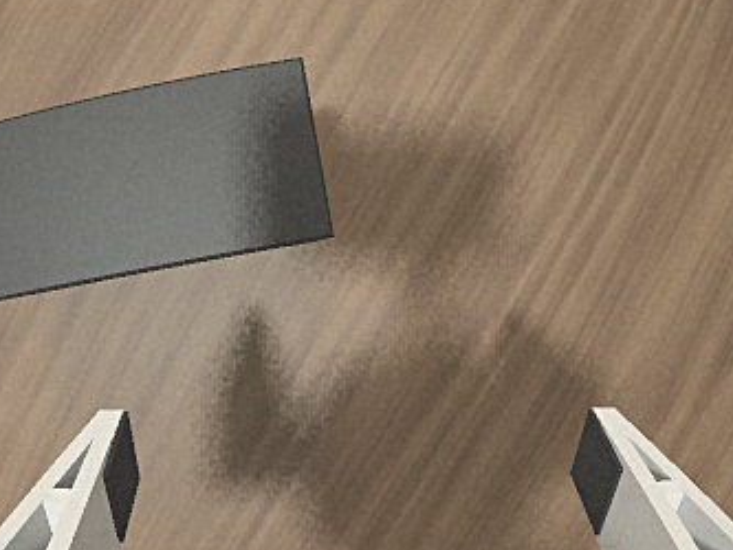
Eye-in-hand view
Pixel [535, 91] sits 0.263 metres from the camera.
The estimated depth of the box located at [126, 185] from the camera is 0.153 metres.
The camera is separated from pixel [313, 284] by 0.256 metres.
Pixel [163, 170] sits 0.154 metres from the camera.
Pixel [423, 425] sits 0.262 metres from the camera.
